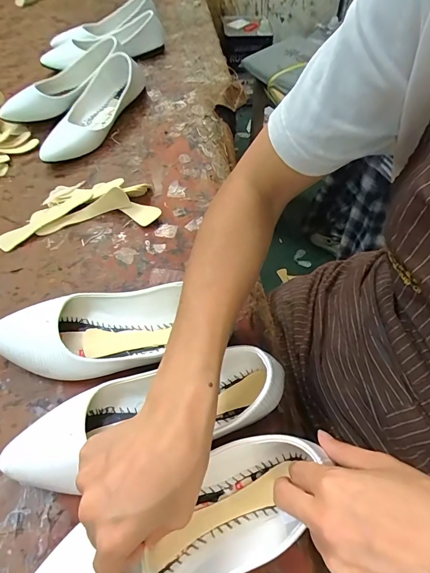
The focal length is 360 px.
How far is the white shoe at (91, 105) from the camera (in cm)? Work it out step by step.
Edges: (129, 56), (46, 162)
Physical size across the line of sight ≈ 22.7 cm
Size in the image = sqrt((129 - 46)^2 + (162 - 56)^2) = 135 px
Depth = focal length * physical size / size in the image = 360 * 22.7 / 135 = 60.5 cm
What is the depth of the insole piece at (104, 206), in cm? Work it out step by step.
Edges: (40, 228), (158, 218)
Physical size across the line of sight ≈ 16.3 cm
Size in the image = sqrt((158 - 40)^2 + (228 - 218)^2) = 118 px
Depth = focal length * physical size / size in the image = 360 * 16.3 / 118 = 49.7 cm
